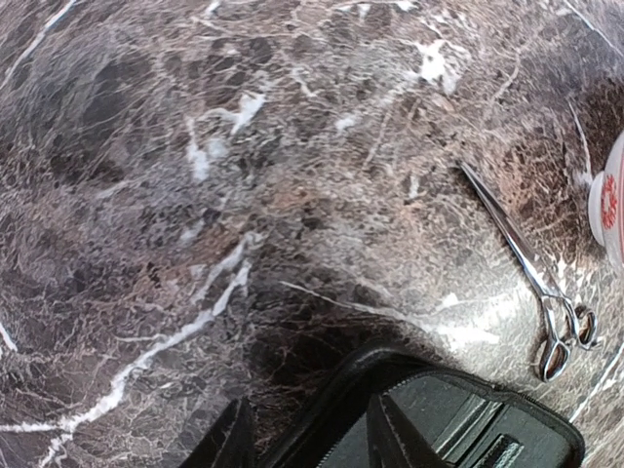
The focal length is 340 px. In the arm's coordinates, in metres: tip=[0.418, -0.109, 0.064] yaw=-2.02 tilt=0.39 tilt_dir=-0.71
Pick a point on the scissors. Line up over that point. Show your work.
Scissors: at (524, 260)
Where the gripper would land: (299, 354)
Gap right in the picture ~ 0.115 m
Gap up in the picture ~ 0.037 m
Picture right, in the arm's axes = (cos(yaw), sin(yaw)) = (cos(-2.02), sin(-2.02)) = (-0.434, -0.901)
Picture up, in the arm's axes = (-sin(yaw), cos(yaw)) = (0.901, -0.434)
Move = gap right * picture right + gap up * picture up = 0.115 * (-0.434, -0.901) + 0.037 * (0.901, -0.434) = (-0.017, -0.120) m
Goal = tip + move = (0.418, -0.109) + (-0.017, -0.120) = (0.401, -0.229) m
Length of the move = sqrt((-0.017)**2 + (-0.120)**2) = 0.121 m
Lined up before moving (within 0.02 m)? 0.121 >= 0.02, so no
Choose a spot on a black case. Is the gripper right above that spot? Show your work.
Black case: at (468, 421)
Where the gripper would land: (299, 354)
Gap right in the picture ~ 0.088 m
Gap up in the picture ~ -0.049 m
Picture right, in the arm's axes = (cos(yaw), sin(yaw)) = (cos(-2.02), sin(-2.02)) = (-0.434, -0.901)
Picture up, in the arm's axes = (-sin(yaw), cos(yaw)) = (0.901, -0.434)
Move = gap right * picture right + gap up * picture up = 0.088 * (-0.434, -0.901) + (-0.049) * (0.901, -0.434) = (-0.082, -0.058) m
Goal = tip + move = (0.418, -0.109) + (-0.082, -0.058) = (0.336, -0.167) m
Length of the move = sqrt((-0.082)**2 + (-0.058)**2) = 0.100 m
Lined up (within 0.02 m)? 0.100 >= 0.02, so no
